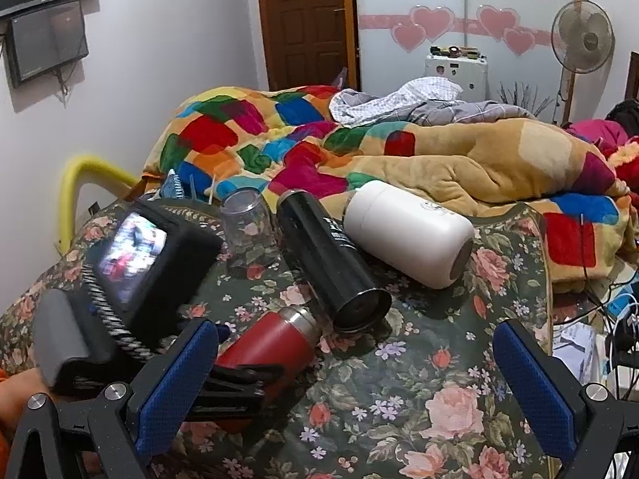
* **the black flask @ <334, 262> span across:** 2.4 inches
* **range to the black flask @ <334, 262>:** 12.6 inches
* **depth at the patchwork blanket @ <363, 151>:** 33.2 inches
* **farthest of the white flask @ <410, 233> and the red cup:** the white flask
